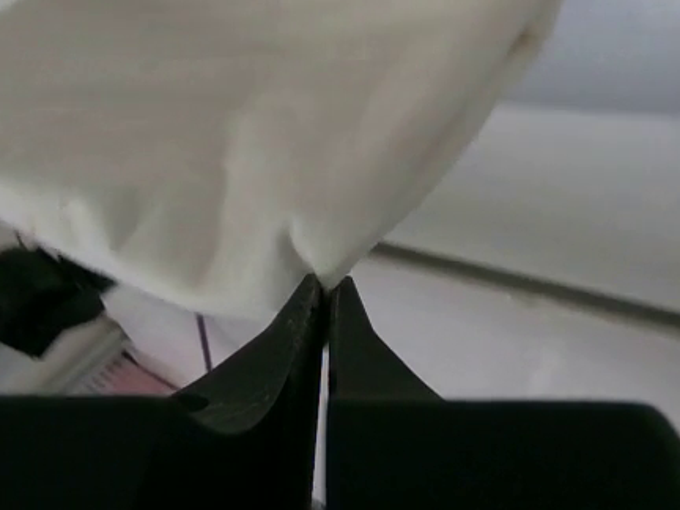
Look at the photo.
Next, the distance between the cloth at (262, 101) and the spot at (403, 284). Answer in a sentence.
The segment joining the cloth at (262, 101) and the spot at (403, 284) has a length of 6.4 in.

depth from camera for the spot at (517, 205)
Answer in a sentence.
The range from the camera to the spot at (517, 205) is 10.8 in.

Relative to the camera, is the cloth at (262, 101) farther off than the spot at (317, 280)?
yes

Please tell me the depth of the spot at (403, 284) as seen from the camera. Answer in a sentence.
The range from the camera to the spot at (403, 284) is 14.2 in.

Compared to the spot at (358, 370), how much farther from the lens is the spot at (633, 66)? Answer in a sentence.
Compared with the spot at (358, 370), the spot at (633, 66) is farther from the lens by 4.3 in.

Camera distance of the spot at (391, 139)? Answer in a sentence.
Along the camera's viewing axis, the spot at (391, 139) is 7.5 in out.

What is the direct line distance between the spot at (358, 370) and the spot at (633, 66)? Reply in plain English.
Straight-line distance, the spot at (358, 370) to the spot at (633, 66): 6.5 in.

